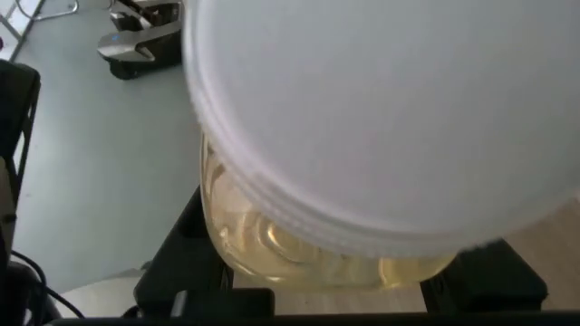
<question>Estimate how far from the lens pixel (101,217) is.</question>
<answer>Approximately 126.4 cm</answer>
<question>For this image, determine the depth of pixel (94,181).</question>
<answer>Approximately 137.7 cm</answer>
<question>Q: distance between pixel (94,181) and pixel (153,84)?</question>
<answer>Approximately 69.7 cm</answer>
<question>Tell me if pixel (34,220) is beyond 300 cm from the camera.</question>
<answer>No</answer>
